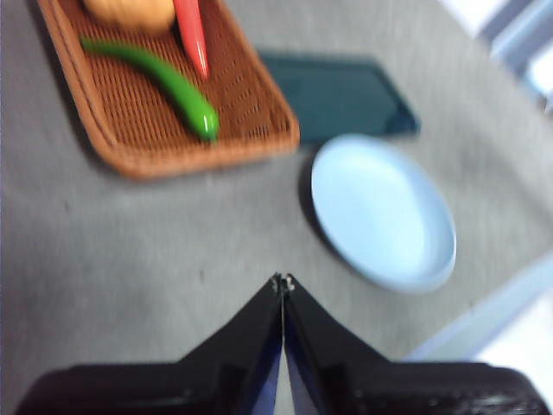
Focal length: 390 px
Compared with the wicker basket at pixel (258,120), the jaws are further to the right in the image.
As viewed by the camera, the gripper fingers sit, relative to the green pepper at pixel (165,81), on the right.
